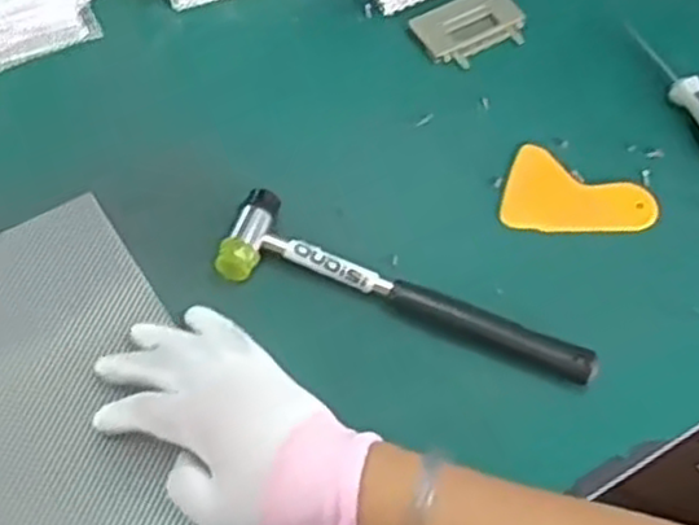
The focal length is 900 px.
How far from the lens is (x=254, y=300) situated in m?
0.589

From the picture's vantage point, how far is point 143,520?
0.511 metres

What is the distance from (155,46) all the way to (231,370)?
29.9 centimetres

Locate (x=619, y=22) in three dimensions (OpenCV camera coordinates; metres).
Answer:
(0.210, -0.189, 0.748)

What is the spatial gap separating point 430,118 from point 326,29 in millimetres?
113

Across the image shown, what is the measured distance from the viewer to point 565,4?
2.446 ft

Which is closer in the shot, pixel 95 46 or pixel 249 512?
pixel 249 512

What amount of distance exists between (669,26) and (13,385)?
0.563 m

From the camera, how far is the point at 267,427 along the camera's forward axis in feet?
1.619

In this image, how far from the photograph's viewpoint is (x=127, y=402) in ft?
1.643

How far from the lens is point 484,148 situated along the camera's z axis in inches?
26.42

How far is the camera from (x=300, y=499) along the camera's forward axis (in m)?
0.477

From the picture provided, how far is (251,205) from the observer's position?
0.592 metres

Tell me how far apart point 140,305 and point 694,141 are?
415 mm

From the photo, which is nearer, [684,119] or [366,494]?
[366,494]

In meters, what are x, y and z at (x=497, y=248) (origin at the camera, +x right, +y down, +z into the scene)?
(0.097, -0.009, 0.622)

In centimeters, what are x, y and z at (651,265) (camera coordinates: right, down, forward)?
(20.6, 0.2, 65.6)

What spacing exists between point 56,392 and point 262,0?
355 mm

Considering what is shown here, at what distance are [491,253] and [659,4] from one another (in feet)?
0.942

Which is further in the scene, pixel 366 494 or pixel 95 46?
pixel 95 46

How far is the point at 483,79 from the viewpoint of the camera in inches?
27.44
